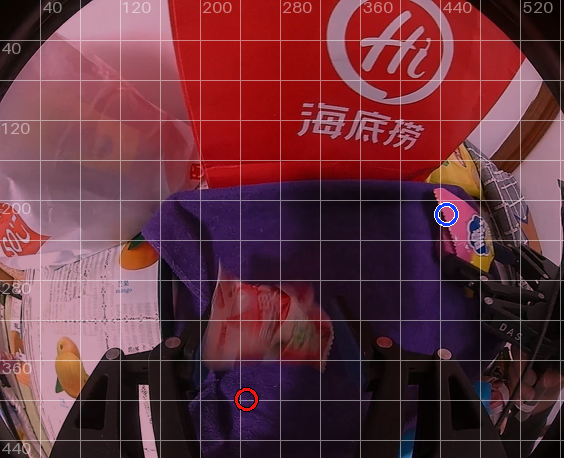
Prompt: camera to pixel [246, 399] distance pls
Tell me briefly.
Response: I'd estimate 12.4 cm.

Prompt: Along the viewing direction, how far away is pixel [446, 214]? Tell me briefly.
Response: About 14.3 cm.

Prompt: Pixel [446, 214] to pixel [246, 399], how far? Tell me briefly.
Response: 21.6 cm

